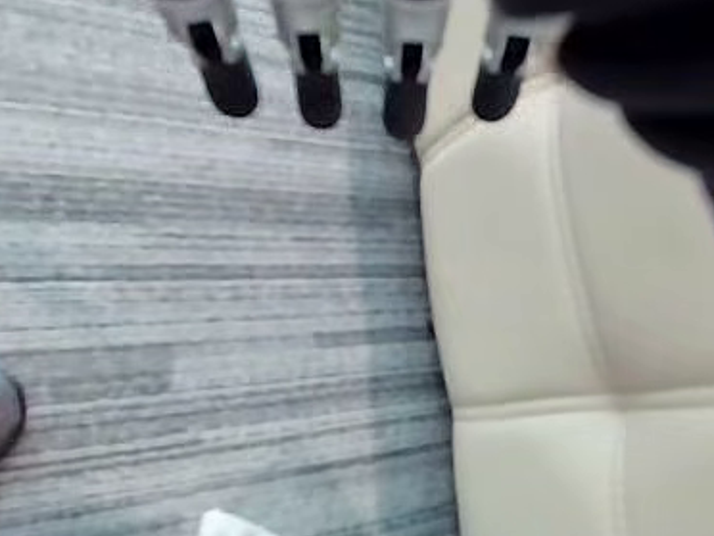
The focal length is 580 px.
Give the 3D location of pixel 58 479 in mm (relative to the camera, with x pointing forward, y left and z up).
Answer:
(498, 244, -173)

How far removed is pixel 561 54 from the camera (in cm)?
6.9

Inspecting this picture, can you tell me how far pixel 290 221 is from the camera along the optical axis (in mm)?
634

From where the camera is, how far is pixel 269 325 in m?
0.61

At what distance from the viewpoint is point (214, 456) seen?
563mm

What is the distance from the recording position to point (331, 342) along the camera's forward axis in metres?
0.64

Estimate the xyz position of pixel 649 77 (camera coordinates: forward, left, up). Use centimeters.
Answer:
(6.1, -3.2, 2.1)

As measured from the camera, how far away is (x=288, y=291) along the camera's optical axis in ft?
2.04

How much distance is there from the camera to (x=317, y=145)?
66.3 cm

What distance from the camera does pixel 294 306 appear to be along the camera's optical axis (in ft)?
2.04

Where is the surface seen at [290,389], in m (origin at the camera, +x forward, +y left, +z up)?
(0.606, 0.068, -0.125)

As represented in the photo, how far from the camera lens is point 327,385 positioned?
62.5 cm
